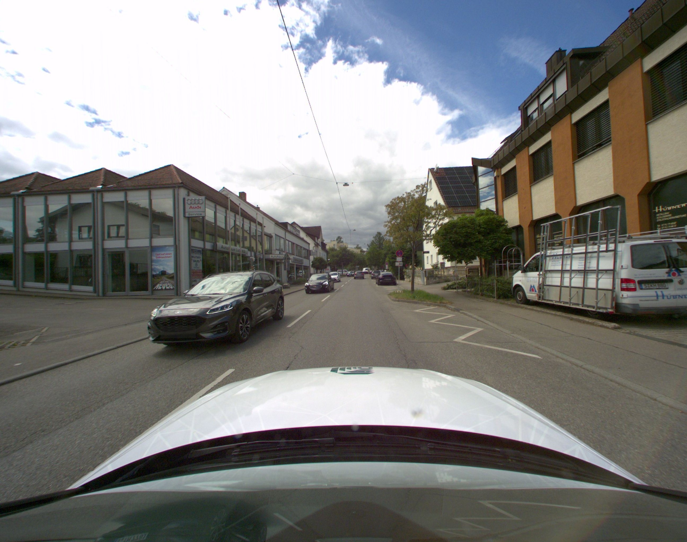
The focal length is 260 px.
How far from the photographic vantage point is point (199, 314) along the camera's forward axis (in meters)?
5.40

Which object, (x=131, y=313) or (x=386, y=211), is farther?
(x=386, y=211)

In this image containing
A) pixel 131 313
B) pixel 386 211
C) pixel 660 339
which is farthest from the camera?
pixel 386 211

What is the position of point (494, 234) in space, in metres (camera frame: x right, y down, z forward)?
(7.21, -1.70, 12.71)

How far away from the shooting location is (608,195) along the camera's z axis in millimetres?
8567

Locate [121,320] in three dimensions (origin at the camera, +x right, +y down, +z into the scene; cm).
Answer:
(-742, 166, 842)

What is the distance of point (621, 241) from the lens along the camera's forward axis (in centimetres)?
723

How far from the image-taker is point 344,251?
79.9 m

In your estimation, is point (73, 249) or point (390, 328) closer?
point (390, 328)

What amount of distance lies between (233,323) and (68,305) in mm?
11719

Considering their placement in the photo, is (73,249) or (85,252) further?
(85,252)

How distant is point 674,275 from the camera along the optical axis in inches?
218

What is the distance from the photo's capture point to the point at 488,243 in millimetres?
12592

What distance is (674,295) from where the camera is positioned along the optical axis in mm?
5540

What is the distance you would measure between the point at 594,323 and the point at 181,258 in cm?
1810

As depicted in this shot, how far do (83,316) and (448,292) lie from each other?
16.2 m

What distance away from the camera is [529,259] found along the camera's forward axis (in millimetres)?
8985

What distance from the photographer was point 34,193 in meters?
15.7

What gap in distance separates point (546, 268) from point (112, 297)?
20028mm

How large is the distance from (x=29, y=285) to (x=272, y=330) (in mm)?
19686

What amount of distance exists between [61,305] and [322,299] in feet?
38.1

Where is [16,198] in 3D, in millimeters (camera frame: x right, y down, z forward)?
(-20302, -4300, 15699)

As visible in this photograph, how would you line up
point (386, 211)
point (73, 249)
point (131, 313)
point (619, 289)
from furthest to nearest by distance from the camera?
1. point (73, 249)
2. point (386, 211)
3. point (131, 313)
4. point (619, 289)
